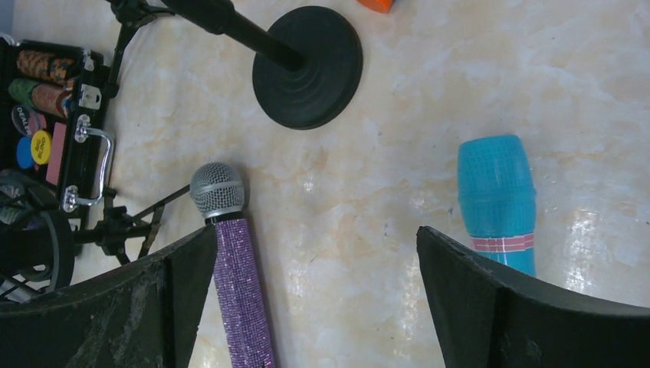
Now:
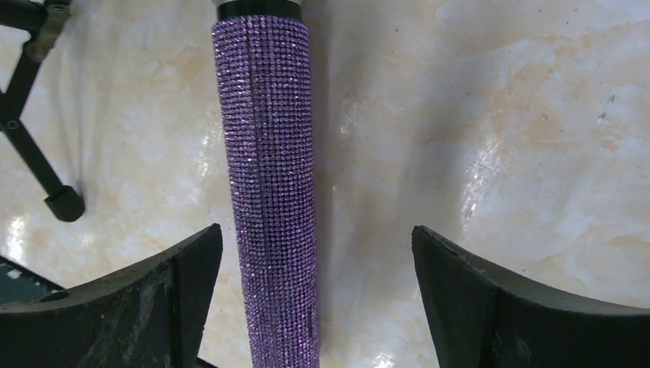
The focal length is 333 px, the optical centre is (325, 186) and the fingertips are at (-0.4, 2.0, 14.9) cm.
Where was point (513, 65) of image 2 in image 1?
[338, 216]
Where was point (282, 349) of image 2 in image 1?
out of view
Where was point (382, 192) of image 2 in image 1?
[297, 292]
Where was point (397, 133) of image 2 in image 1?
[297, 259]
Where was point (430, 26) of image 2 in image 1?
[299, 204]
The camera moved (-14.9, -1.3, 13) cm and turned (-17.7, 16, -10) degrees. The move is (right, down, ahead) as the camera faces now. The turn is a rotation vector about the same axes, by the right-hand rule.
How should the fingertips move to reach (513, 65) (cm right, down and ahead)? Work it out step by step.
Match in image 1: (338, 216)
Lens distortion: small
Corrected for the turn = (338, 216) rotated by (17.7, -16, 10) degrees = (246, 104)
Shift in x = 246 - 513 = -267 px
Pixels from centre = 246 - 325 = -79 px
Depth = (focal length * move right - pixels from centre * move ahead) / shift = (333 * (-14.9) - (-79) * 13) / (-267) = (-4961.7 - (-1027)) / (-267) = -3934.7 / (-267) = 14.7 cm
Right of the camera = (x - centre x) * depth / focal length = (513 - 325) * 14.7 / 333 = 8.3 cm
Down from the camera = (y - centre y) * depth / focal length = (65 - 186) * 14.7 / 333 = -5.3 cm
From the fingertips = (right, down, depth) - fingertips = (8.3, -5.3, 14.7) - (-0.4, 2.0, 14.9) = (8.7, -7.3, -0.2) cm
Is that point where the fingertips would close? no
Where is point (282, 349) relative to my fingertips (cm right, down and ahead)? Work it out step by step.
Match in image 1: out of view, so can't triangulate
Estimated depth ≈ 16.2 cm
Right of the camera = (x - centre x) * depth / focal length = (282 - 325) * 16.2 / 333 = -2.1 cm
Down from the camera = (y - centre y) * depth / focal length = (349 - 186) * 16.2 / 333 = 7.9 cm
From the fingertips = (right, down, depth) - fingertips = (-2.1, 7.9, 16.2) - (-0.4, 2.0, 14.9) = (-1.7, 5.9, 1.3) cm
Is that point where the fingertips would close? no
